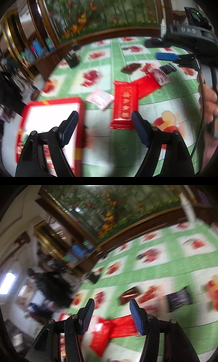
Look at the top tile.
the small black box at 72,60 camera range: 35.4 cm
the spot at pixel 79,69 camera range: 35.6 cm
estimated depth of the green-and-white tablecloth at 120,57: 34.9 cm
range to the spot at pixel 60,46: 113.3 cm
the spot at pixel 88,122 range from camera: 18.5 cm
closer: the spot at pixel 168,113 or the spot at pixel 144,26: the spot at pixel 168,113
